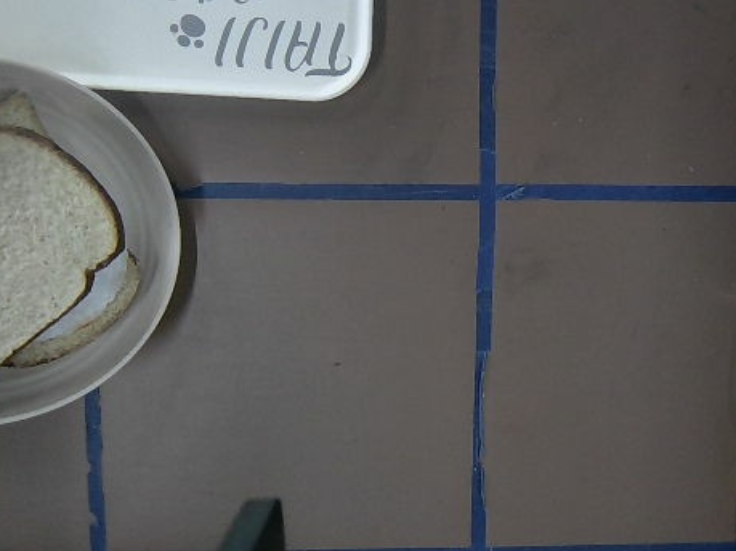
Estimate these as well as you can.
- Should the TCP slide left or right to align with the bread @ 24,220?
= left
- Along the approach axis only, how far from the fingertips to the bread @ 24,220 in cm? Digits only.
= 28.4
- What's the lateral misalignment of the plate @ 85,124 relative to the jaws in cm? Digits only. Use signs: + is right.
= -23.1
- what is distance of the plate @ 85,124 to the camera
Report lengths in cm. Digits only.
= 44.5
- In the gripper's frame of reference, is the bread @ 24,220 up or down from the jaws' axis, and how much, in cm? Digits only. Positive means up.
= 4.0
